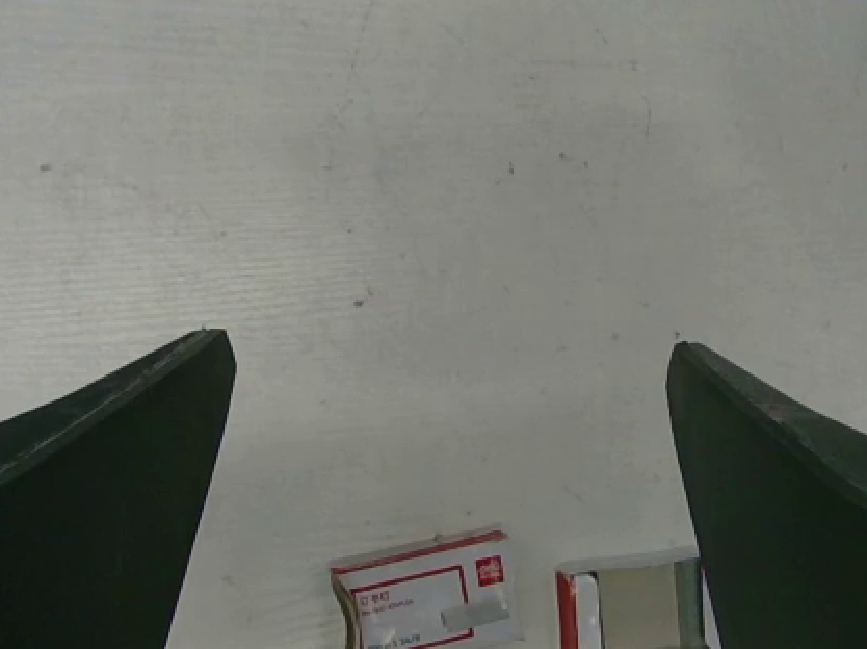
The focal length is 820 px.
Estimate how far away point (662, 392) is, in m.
0.35
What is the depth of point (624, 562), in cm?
33.1
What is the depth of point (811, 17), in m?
0.39
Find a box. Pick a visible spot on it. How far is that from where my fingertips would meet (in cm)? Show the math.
Where the fingertips would meet: pixel (446, 357), depth ≈ 14.9 cm
Box: pixel (425, 602), depth ≈ 30.1 cm
Ahead = object depth − fingertip depth = 30.1 − 14.9 = 15.2 cm
Right of the fingertips ≈ -1.3 cm
Down from the fingertips ≈ 10.8 cm
Total distance = √(ahead² + right² + down²) = √(15.2² + (-1.3)² + 10.8²) = 18.7 cm
